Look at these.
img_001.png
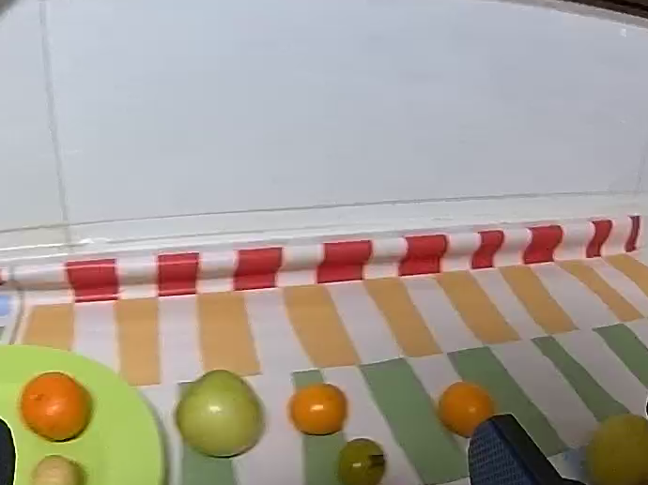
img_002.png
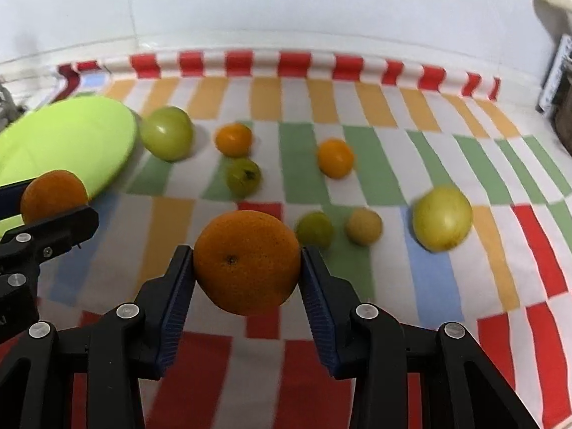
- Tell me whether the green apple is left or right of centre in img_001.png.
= left
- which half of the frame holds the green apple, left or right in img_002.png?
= left
